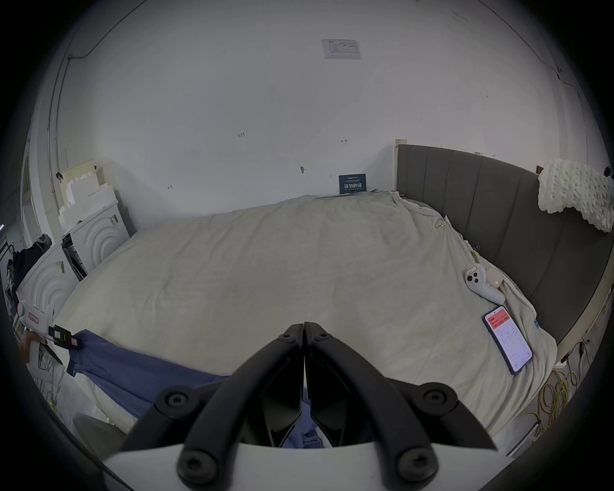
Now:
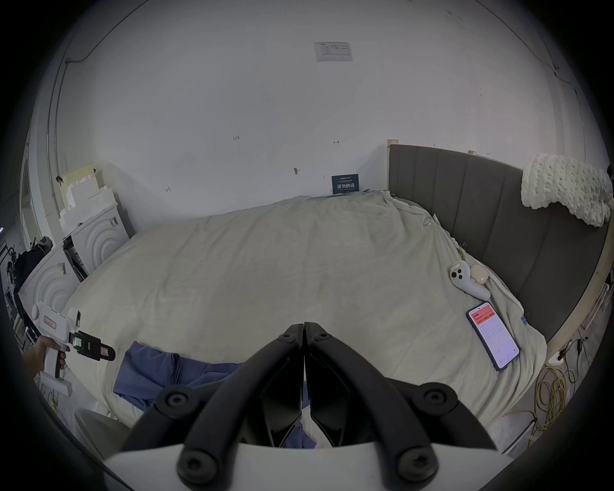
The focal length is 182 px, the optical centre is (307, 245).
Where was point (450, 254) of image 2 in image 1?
[464, 257]
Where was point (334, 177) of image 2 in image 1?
[341, 177]
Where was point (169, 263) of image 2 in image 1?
[170, 263]
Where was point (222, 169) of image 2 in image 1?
[226, 167]
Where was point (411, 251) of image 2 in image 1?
[425, 253]
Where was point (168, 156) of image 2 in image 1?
[170, 153]
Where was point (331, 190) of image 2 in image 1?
[338, 190]
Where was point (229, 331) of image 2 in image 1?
[237, 339]
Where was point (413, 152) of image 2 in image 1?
[423, 152]
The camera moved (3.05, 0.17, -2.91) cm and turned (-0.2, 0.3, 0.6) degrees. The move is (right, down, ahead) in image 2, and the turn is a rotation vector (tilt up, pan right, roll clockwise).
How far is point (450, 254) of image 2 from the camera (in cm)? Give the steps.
In image 1: (464, 257)
Lens distortion: too large to triangulate
Depth by eye ≈ 43.3 cm
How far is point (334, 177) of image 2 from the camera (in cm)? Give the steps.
In image 1: (341, 177)
Lens distortion: small
With the camera's turn undone = (341, 177) rotated by (0.2, -0.3, -0.6) degrees = (339, 176)
Shift in x = 339 − 334 = 5 px, too small to triangulate
Depth by eye ≈ 112.2 cm
